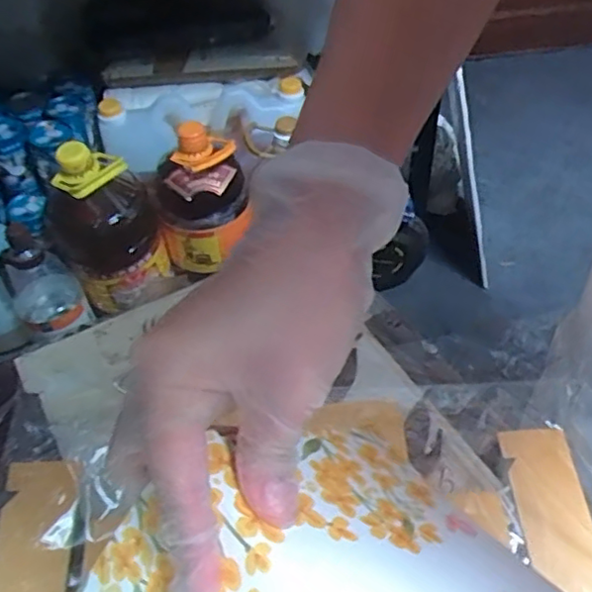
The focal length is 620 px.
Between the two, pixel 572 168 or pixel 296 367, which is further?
pixel 572 168

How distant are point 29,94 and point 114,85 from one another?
21.7 cm

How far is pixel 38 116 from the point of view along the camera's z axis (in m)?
1.36

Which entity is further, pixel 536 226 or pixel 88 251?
pixel 536 226

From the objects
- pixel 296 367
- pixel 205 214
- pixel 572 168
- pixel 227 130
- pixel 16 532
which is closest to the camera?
pixel 296 367

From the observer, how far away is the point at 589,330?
519 millimetres

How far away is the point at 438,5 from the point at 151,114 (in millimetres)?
1086

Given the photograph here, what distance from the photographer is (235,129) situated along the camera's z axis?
52.66 inches

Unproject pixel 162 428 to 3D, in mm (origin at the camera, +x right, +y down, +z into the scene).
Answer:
(-40, 40, 188)

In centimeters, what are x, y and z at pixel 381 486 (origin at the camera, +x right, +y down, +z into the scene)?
(3.6, 7.9, 25.9)

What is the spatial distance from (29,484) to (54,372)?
11.1cm

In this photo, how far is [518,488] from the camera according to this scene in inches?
17.07

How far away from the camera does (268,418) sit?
0.662ft

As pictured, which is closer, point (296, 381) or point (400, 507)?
point (296, 381)

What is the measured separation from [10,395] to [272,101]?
952 millimetres

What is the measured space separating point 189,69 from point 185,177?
1.093 ft

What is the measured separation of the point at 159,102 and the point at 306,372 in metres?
1.21

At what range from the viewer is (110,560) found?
0.727 feet

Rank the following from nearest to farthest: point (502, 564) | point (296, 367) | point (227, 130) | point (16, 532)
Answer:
1. point (296, 367)
2. point (502, 564)
3. point (16, 532)
4. point (227, 130)

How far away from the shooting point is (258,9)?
1.33m

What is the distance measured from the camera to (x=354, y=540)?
21.7 cm

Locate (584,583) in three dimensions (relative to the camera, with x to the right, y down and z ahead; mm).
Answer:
(188, 187, 407)

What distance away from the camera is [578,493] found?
0.43m
